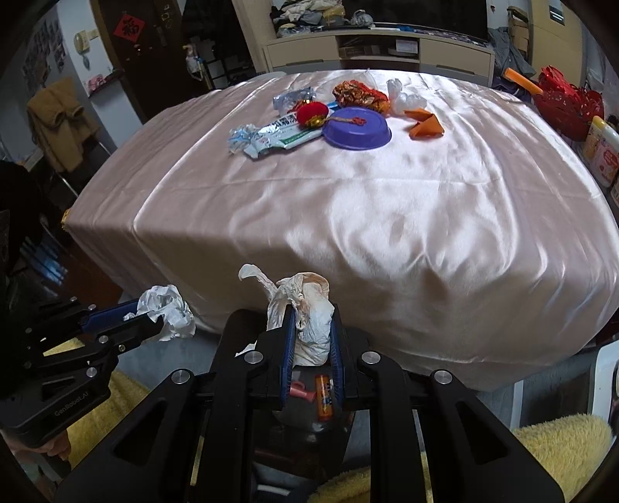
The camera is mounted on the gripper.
Q1. Could you estimate how far the point at column 164, row 281 is from the camera in mm?
A1. 301 mm

Q2. Could you estimate how far the point at column 351, row 105 is from the camera in mm?
A2. 243 mm

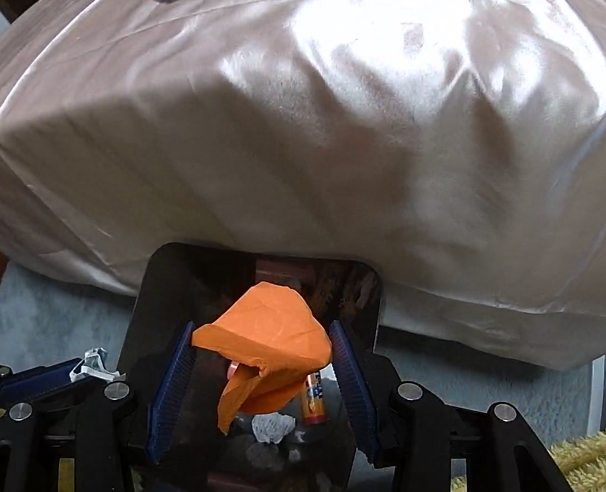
Q3. Could you estimate how far the point at column 120, row 268 is from the camera in mm?
A3. 315 mm

Q4. Could you estimate how far the point at column 130, row 96 is from the camera in mm?
A4. 131 mm

